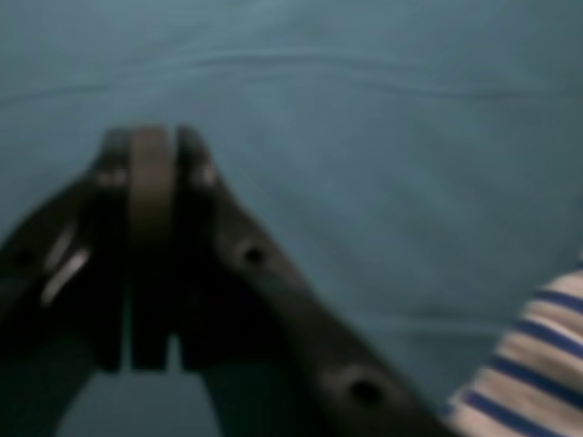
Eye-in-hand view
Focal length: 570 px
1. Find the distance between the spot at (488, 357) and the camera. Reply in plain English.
Around 26.5 centimetres.
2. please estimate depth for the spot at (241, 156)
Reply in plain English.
About 29.3 centimetres from the camera.
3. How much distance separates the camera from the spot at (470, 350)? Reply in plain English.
Depth: 26.5 centimetres.
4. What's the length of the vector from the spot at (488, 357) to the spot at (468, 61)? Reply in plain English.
Close to 15.3 centimetres.
